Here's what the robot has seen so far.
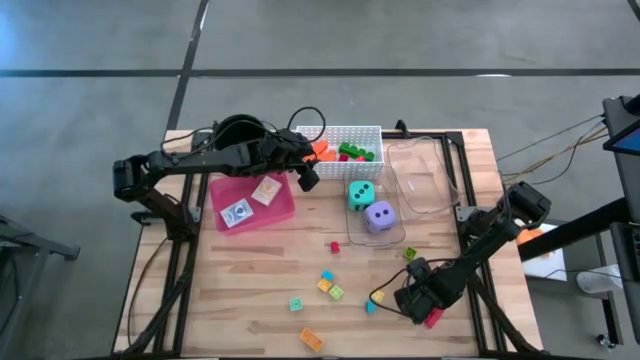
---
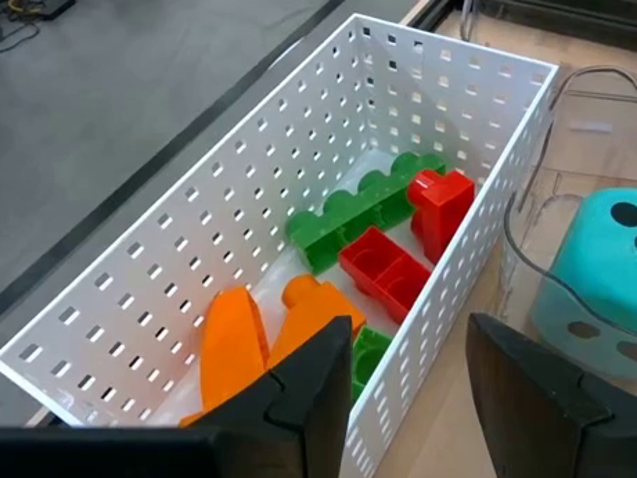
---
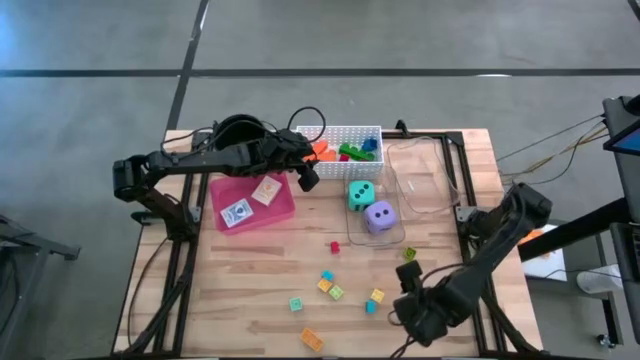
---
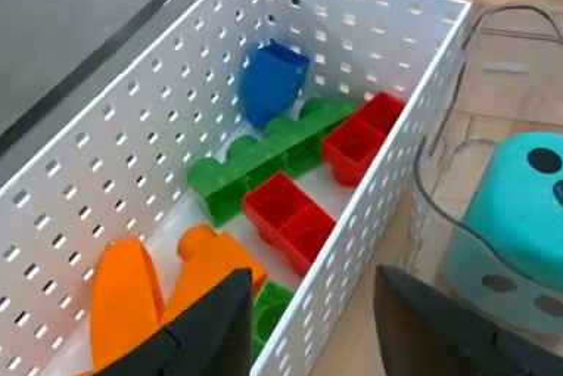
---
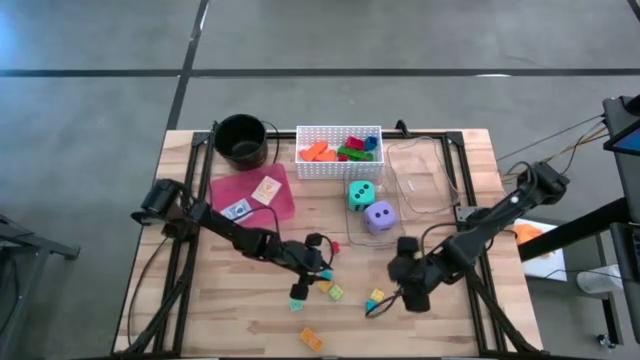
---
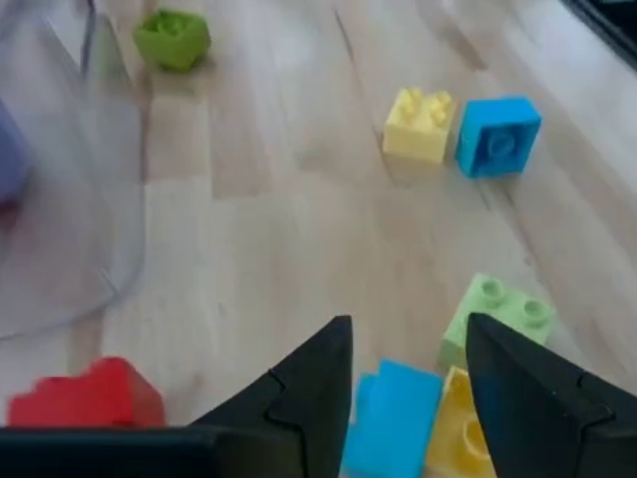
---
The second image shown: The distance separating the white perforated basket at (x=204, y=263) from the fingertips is 192 millimeters.
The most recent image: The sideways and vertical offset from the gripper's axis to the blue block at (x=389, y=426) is 5 millimeters to the left and 31 millimeters down.
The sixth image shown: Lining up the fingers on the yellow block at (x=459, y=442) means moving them 15 millimeters to the right and 41 millimeters down.
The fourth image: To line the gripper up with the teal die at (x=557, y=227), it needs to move 123 millimeters to the right.
